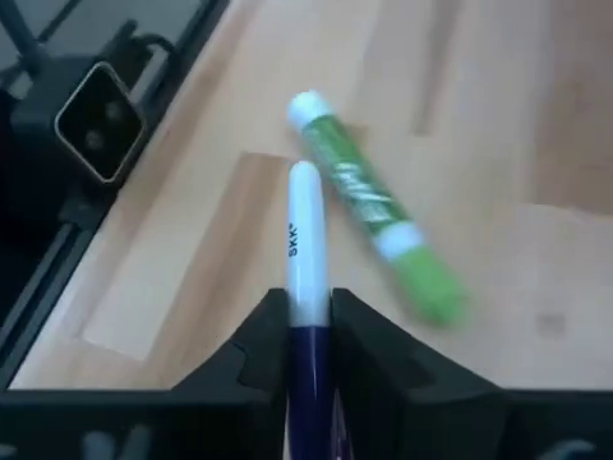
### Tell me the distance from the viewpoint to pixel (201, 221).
Around 18.8 centimetres

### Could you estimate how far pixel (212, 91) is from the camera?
Around 22.9 centimetres

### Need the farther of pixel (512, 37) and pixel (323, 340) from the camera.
Pixel (512, 37)

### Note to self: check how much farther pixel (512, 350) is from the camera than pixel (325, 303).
Around 5.2 centimetres

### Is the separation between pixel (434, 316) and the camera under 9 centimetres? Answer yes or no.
No

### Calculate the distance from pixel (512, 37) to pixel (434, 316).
Around 16.1 centimetres

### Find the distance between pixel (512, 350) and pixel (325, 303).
Around 8.9 centimetres

